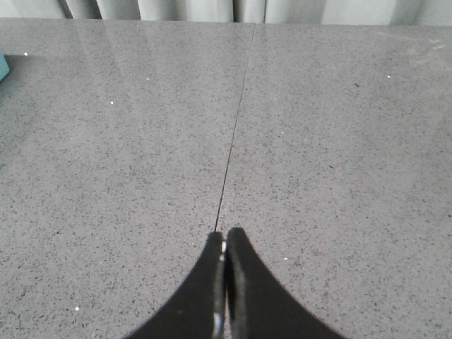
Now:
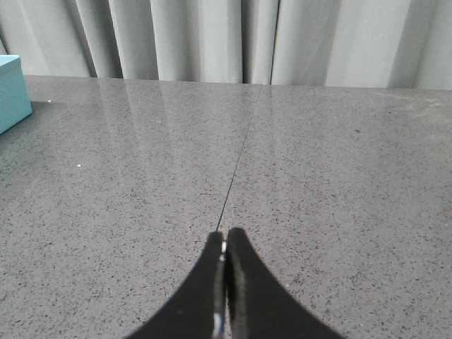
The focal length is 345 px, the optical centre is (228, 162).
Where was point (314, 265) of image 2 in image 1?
[313, 247]
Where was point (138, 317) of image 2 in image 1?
[152, 307]
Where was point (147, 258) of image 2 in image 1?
[155, 245]
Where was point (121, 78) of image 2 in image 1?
[99, 18]
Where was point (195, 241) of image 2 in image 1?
[199, 225]
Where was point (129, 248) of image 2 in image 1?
[136, 235]
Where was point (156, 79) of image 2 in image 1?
[138, 18]
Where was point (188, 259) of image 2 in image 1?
[194, 245]
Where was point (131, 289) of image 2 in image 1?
[143, 279]
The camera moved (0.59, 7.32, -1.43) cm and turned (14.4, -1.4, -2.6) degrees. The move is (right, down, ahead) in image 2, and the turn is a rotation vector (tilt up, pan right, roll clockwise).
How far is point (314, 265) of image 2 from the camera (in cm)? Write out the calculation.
Match in image 1: (313, 247)
Lens distortion: small
Corrected for the turn = (313, 247) rotated by (-14.4, 1.4, 2.6) degrees = (325, 353)
Shift in y = 353 - 265 = 88 px
Pixels from centre = 353 - 162 = 191 px
Depth = (focal length * move down - pixels from centre * move ahead) / shift = (345 * 7.32 - 191 * (-1.43)) / 88 = (2525.4 - (-273.13)) / 88 = 2798.53 / 88 = 31.8 cm
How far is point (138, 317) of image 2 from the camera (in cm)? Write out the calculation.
Match in image 1: (152, 307)
Lens distortion: small
Corrected for the turn = (152, 307) rotated by (-14.4, 1.4, 2.6) degrees = (140, 418)
Shift in y = 418 - 317 = 101 px
Pixels from centre = 418 - 162 = 256 px
Depth = (focal length * move down - pixels from centre * move ahead) / shift = (345 * 7.32 - 256 * (-1.43)) / 101 = (2525.4 - (-366.08)) / 101 = 2891.48 / 101 = 28.6 cm
